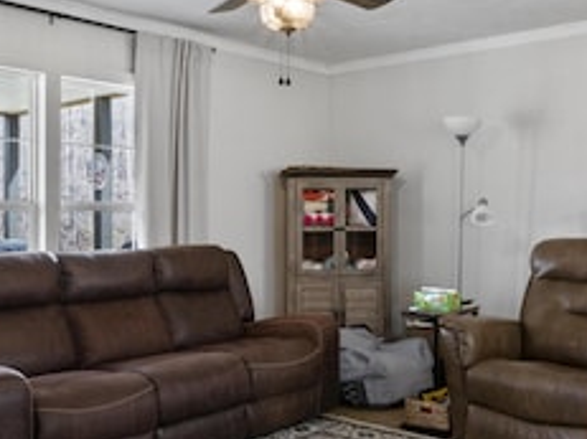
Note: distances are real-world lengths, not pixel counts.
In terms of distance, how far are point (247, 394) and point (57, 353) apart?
0.97m

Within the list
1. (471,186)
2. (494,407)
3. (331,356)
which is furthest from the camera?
(471,186)

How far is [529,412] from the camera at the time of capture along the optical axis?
11.3 ft

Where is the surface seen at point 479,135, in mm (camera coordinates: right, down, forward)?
(1332, -603, 5598)

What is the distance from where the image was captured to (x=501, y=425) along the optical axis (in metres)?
3.54

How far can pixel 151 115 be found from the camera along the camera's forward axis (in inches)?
197

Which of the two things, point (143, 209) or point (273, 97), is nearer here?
point (143, 209)

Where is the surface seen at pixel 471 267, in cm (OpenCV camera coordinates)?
(129, 35, 564)

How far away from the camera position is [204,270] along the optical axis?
4637 millimetres

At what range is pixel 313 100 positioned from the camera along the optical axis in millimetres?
6394

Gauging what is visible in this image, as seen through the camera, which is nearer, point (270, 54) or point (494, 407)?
point (494, 407)

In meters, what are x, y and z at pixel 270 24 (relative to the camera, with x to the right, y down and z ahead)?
(-0.09, -0.76, 3.02)

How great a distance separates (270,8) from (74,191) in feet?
7.56

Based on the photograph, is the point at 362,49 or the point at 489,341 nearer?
the point at 489,341

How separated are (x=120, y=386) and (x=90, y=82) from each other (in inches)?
87.2

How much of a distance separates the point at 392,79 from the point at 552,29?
1.33 meters

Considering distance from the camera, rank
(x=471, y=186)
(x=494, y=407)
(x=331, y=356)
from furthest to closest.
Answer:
(x=471, y=186), (x=331, y=356), (x=494, y=407)

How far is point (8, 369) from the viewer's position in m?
3.28

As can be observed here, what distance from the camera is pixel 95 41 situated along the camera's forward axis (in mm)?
4803

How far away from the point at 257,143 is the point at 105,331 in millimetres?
2303

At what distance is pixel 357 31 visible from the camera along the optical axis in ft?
17.3

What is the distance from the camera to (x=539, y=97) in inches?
208

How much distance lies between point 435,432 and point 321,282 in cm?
170
